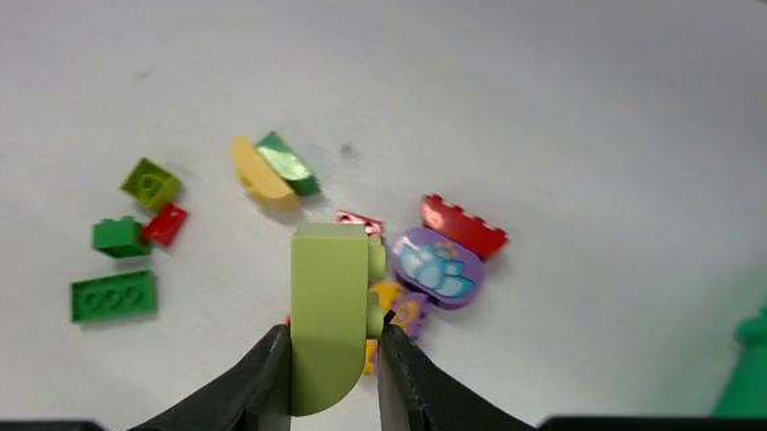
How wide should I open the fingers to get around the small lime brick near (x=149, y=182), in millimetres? 37
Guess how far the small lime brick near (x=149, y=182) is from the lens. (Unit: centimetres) 40.3
